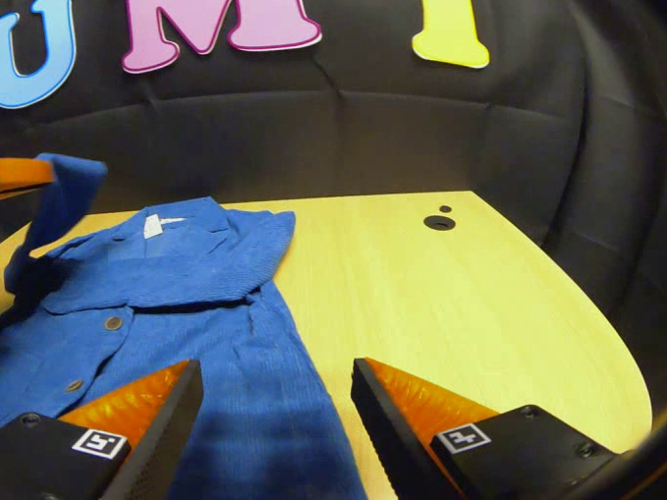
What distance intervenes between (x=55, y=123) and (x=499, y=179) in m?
0.962

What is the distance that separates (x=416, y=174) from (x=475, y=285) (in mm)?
333

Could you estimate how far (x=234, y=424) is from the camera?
181 millimetres

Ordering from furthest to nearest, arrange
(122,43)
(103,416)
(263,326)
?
1. (122,43)
2. (263,326)
3. (103,416)

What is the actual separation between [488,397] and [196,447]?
22.3cm

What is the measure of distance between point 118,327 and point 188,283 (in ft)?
0.313

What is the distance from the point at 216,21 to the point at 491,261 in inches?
22.96

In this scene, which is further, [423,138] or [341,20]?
[423,138]

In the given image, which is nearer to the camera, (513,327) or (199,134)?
(513,327)

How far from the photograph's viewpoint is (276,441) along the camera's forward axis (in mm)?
172

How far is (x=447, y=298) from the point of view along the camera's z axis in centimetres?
32.9

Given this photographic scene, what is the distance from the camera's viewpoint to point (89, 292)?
299 mm

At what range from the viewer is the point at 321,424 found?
18.6cm

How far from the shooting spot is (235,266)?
0.338 m

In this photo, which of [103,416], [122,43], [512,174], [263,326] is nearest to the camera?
[103,416]

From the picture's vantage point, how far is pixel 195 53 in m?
0.386

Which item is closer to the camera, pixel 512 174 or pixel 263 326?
pixel 263 326

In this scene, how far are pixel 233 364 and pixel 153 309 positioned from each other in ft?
0.412

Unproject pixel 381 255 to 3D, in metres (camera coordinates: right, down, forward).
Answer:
(0.064, 0.009, 0.412)

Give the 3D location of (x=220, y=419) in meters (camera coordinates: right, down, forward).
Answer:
(-0.072, 0.140, 0.184)

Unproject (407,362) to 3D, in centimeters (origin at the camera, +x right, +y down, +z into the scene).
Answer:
(6.8, 11.0, 25.3)

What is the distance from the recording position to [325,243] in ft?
1.449

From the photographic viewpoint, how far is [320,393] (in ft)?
0.691
